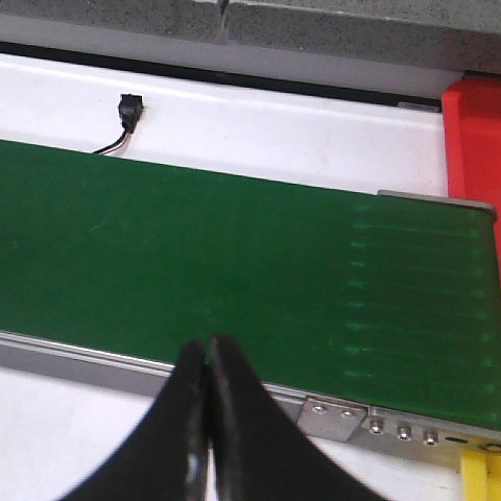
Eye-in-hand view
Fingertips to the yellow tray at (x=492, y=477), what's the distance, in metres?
0.291 metres.
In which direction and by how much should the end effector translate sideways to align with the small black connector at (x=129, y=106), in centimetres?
Left: 7.8 centimetres.
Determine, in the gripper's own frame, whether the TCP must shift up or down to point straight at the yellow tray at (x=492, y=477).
Down.
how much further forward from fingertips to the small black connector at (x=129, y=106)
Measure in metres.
0.410 metres.
